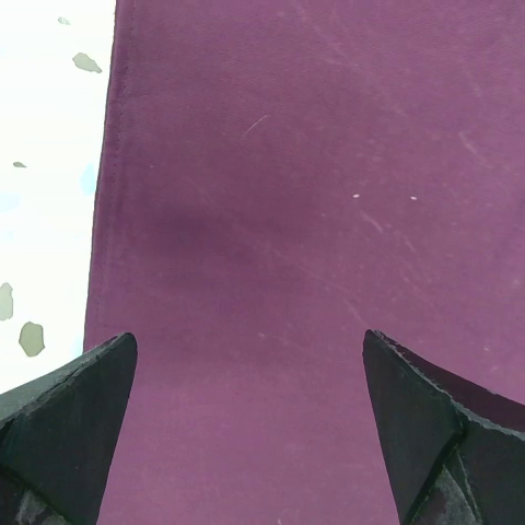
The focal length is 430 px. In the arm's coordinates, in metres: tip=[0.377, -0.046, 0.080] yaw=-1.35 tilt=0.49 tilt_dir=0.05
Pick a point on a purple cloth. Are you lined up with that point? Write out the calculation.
Purple cloth: pixel (328, 170)
Where the gripper would land: (243, 271)
Gap right in the image ≈ 0.039 m
Gap up in the image ≈ 0.049 m
Image right, in the arm's axes = (cos(yaw), sin(yaw)) = (cos(-1.35), sin(-1.35)) = (0.219, -0.976)
Image up, in the arm's axes = (-sin(yaw), cos(yaw)) = (0.976, 0.219)
Move = gap right * image right + gap up * image up = 0.039 * (0.219, -0.976) + 0.049 * (0.976, 0.219) = (0.056, -0.027) m
Target = tip + move = (0.377, -0.046) + (0.056, -0.027) = (0.433, -0.073) m
Distance to move = sqrt(0.056^2 + (-0.027)^2) = 0.062 m
Lined up (within 0.02 m)? 0.062 >= 0.02, so no
